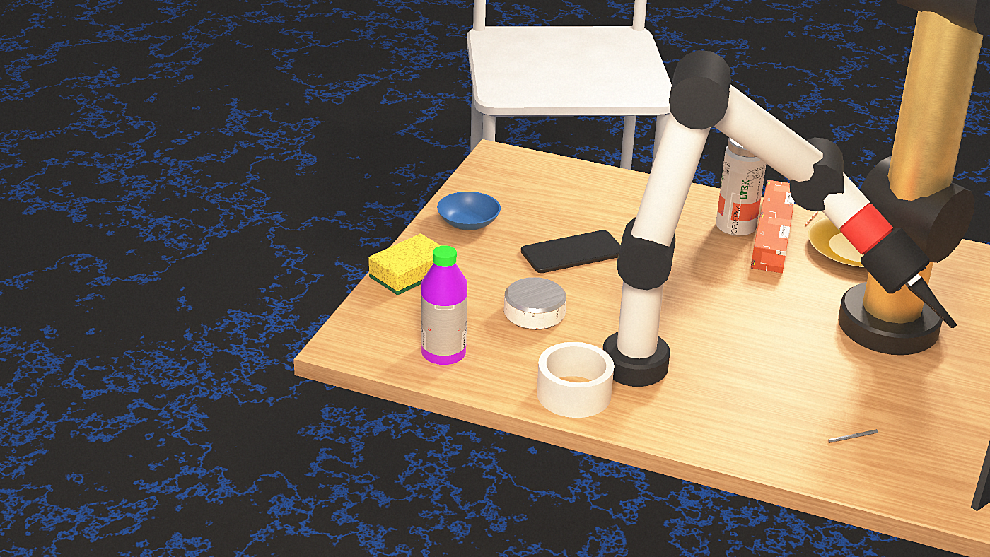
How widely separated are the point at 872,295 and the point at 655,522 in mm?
877

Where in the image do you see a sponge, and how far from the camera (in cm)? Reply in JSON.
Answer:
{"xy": [403, 264], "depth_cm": 200.9}

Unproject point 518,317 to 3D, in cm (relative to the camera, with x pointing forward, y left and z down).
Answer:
(193.8, -3.2, 5.3)

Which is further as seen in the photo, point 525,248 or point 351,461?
point 351,461

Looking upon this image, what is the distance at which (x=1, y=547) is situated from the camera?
2556mm

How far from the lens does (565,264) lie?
2071mm

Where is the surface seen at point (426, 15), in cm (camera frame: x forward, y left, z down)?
(459.5, 22.1, -84.5)

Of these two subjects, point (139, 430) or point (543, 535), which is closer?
point (543, 535)

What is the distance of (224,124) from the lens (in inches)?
154.62

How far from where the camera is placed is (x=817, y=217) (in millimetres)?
2218

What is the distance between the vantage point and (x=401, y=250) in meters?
2.038

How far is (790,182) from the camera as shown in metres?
1.775

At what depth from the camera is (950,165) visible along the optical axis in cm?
179.7

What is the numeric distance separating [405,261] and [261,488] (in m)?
0.868

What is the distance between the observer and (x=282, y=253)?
339.2 centimetres

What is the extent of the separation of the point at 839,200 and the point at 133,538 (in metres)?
1.466

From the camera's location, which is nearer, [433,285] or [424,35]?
[433,285]

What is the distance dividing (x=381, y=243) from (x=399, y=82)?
88.5cm
